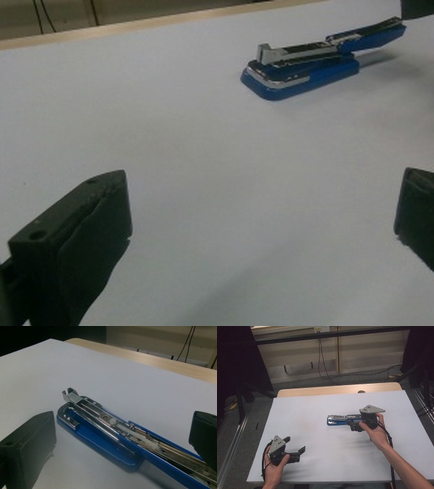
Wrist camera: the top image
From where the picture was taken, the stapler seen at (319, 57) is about 12 inches away.
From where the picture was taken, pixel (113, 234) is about 3 inches away.
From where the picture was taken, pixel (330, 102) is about 11 inches away.
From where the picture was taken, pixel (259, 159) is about 9 inches away.
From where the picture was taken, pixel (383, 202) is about 7 inches away.
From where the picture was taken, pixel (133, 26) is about 18 inches away.
